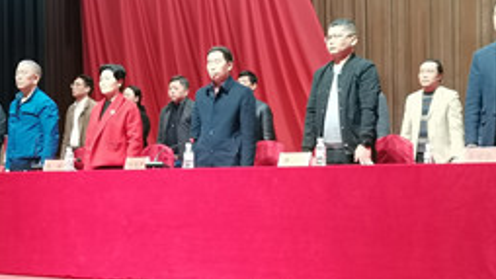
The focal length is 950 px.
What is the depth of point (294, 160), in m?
5.739
